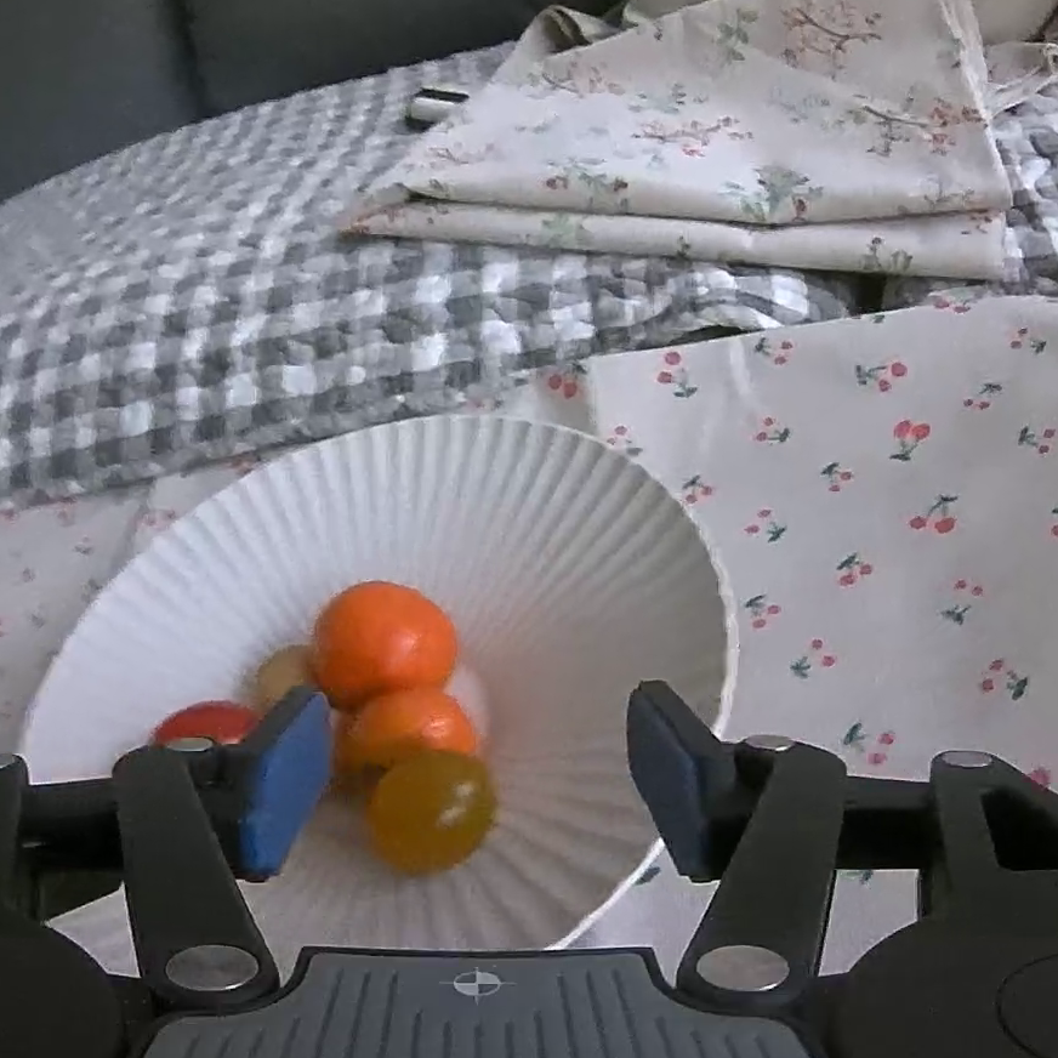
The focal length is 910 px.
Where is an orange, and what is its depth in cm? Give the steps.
Position in the image: (380, 635)
Opposite edges: (312, 657), (450, 622)
Size in pixels = √((450 - 312)² + (657 - 622)²) = 142 px
Real size ≈ 4.1 cm
Depth = focal length × real size / size in pixels = 910 × 4.1 / 142 = 26.3 cm
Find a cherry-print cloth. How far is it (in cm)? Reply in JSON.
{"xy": [973, 525], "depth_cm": 24.2}
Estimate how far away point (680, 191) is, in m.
0.366
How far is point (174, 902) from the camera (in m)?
0.064
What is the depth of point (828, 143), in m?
0.377
